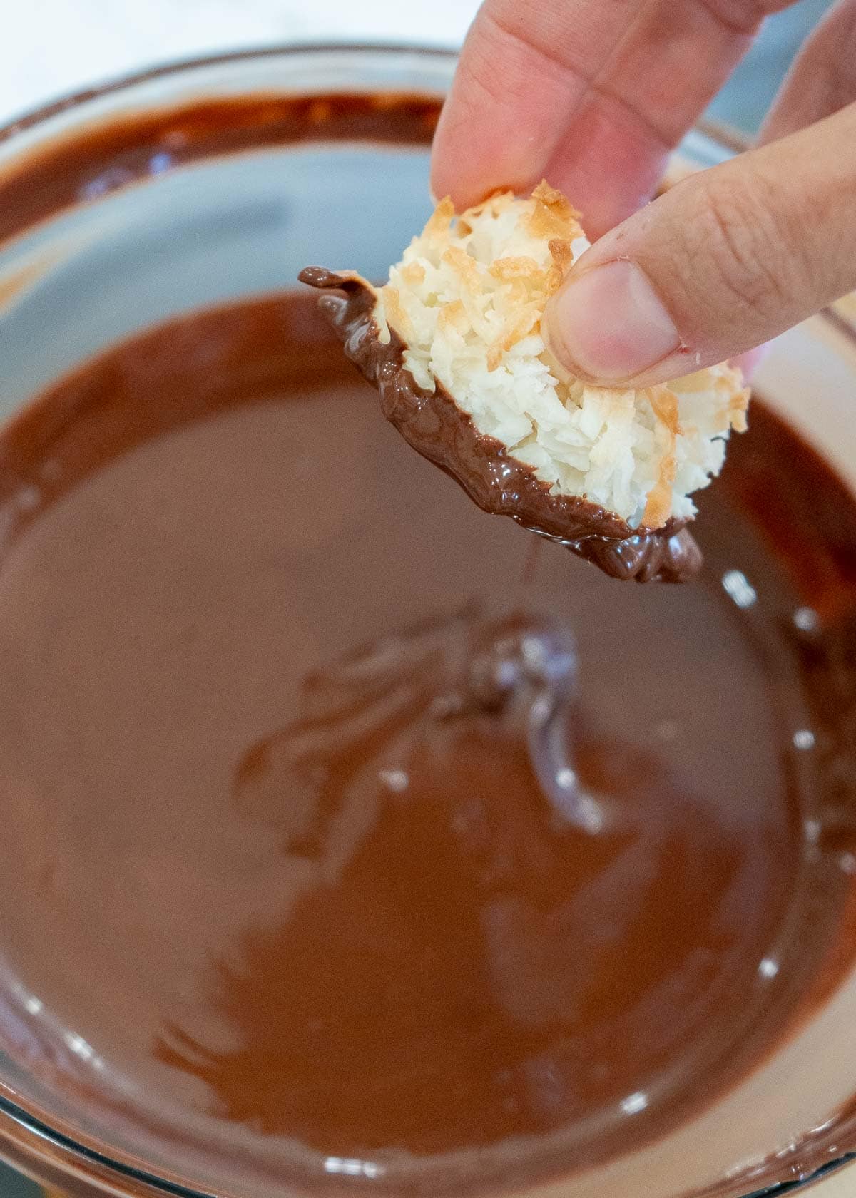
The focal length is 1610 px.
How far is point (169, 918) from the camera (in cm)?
20.4
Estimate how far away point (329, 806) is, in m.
0.213
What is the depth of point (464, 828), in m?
0.213
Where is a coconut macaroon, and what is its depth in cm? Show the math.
Position in the image: (524, 396)
Edge pixels: (394, 266), (700, 557)
Size in pixels = √((700 - 394)² + (557 - 266)²) = 422 px
True size ≈ 4.5 cm
Distance from the camera = focal length × true size / size in pixels = 1610 × 4.5 / 422 = 17.2 cm
